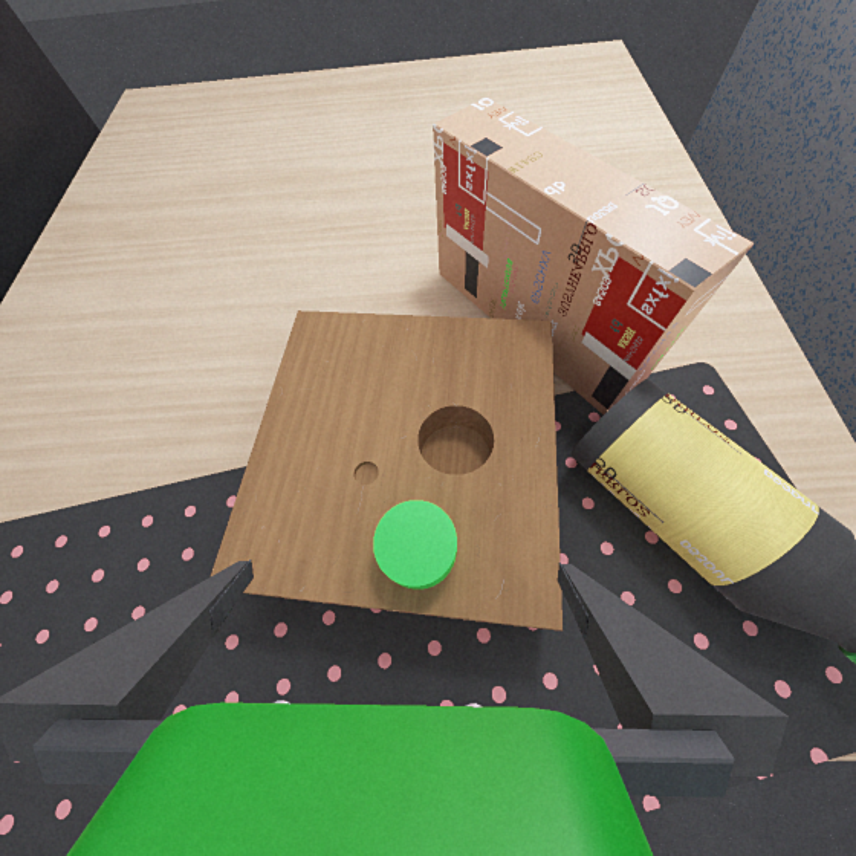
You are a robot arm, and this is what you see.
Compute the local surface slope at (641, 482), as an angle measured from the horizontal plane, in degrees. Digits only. 61
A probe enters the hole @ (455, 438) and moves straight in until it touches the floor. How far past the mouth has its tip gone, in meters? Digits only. 0.029
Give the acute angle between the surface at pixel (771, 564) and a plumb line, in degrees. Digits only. 50
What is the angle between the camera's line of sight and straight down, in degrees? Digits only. 26
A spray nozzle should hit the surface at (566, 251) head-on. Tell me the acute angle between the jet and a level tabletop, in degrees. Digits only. 0
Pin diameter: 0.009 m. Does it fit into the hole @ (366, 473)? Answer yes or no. yes
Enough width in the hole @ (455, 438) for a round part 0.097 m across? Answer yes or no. no
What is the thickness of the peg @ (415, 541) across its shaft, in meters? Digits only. 0.043
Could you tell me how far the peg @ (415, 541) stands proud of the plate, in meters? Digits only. 0.022
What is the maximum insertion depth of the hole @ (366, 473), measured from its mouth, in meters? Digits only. 0.004
